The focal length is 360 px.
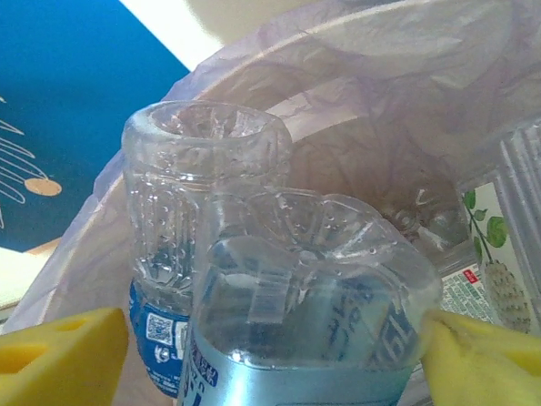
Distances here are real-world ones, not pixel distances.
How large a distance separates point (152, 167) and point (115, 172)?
0.162ft

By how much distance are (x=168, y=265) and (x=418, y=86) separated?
0.398 ft

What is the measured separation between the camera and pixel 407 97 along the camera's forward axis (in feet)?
0.51

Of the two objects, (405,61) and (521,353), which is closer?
(521,353)

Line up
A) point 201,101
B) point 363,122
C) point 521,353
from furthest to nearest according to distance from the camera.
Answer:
point 363,122, point 201,101, point 521,353

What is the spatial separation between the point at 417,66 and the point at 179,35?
16.0 centimetres

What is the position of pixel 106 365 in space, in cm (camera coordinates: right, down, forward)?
(-3.9, 3.9, 8.5)

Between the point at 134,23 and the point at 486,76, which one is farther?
the point at 134,23

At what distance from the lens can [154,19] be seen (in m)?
0.22

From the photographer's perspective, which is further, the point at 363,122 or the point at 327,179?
the point at 327,179

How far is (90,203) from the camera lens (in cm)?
16.0

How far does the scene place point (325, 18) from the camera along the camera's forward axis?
13.1 centimetres

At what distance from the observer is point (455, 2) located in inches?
4.32

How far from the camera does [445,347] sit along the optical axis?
82 mm

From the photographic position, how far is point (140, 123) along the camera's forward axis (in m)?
0.12

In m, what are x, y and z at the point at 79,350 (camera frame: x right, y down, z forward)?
(-0.039, 0.030, 0.073)

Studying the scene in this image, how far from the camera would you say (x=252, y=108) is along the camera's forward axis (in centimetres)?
14.7

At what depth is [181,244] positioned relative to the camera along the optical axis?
0.13m

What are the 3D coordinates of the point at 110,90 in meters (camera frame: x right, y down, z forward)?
(-0.120, -0.084, 0.265)

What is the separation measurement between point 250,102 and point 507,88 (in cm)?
9.9

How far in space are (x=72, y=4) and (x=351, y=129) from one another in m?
0.18

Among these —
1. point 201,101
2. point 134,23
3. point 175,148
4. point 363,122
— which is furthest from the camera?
point 134,23
